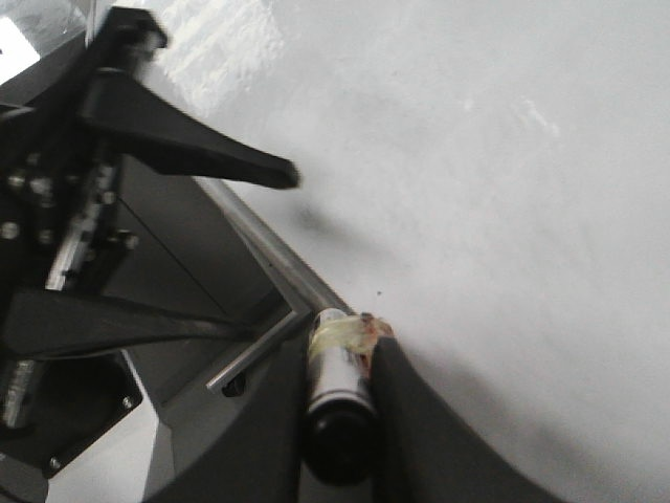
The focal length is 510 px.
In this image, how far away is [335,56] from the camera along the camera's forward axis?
299 mm

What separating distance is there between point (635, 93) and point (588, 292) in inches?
2.79

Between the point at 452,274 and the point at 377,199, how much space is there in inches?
2.40

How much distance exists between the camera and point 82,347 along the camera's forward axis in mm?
173

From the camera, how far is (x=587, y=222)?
18.9 centimetres

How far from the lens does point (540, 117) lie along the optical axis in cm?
20.1

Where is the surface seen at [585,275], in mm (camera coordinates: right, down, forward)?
(91, 13, 190)

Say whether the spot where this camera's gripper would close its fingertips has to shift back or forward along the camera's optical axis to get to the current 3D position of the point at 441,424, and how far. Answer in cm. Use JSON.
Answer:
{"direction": "back", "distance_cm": 4.0}

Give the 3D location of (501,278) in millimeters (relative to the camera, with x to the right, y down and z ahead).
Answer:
(69, 16, 218)

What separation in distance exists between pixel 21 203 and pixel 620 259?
8.14 inches

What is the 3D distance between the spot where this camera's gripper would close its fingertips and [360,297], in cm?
17.3

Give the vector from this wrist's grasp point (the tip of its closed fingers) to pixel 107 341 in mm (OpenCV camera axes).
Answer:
(-79, 2, 56)

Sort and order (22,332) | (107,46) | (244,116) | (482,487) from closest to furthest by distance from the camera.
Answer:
(482,487), (22,332), (107,46), (244,116)

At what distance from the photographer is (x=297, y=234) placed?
33.7 centimetres

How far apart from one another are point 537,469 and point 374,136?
6.80 inches

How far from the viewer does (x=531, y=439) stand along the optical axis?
212 millimetres

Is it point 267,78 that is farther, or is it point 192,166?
point 267,78

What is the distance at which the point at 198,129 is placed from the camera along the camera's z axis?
184 millimetres

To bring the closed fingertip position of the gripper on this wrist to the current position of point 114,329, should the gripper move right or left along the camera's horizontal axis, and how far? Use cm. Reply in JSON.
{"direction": "left", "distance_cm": 7.6}

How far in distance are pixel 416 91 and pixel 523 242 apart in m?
0.091

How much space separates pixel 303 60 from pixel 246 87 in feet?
0.248

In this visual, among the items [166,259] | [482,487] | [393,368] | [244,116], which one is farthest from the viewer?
[166,259]

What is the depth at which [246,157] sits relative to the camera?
0.187 m

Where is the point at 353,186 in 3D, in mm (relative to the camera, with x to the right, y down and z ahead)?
(8, -31, 289)

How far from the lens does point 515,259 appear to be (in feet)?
0.697

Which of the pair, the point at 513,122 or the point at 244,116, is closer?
the point at 513,122

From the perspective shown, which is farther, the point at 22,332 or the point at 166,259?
the point at 166,259
